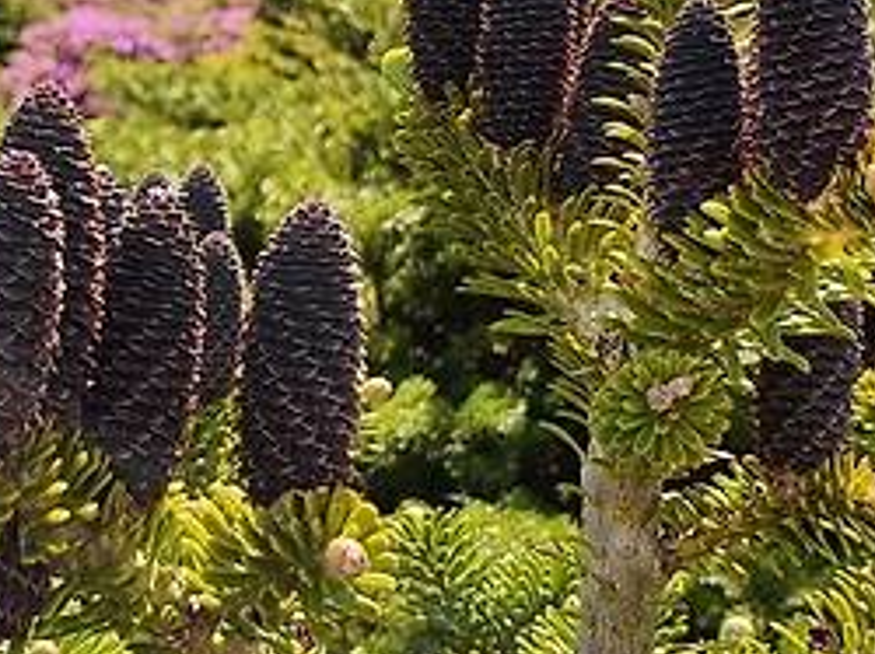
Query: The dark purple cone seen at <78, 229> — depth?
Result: 38.9 cm.
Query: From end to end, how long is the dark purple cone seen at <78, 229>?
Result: 5.4 cm.
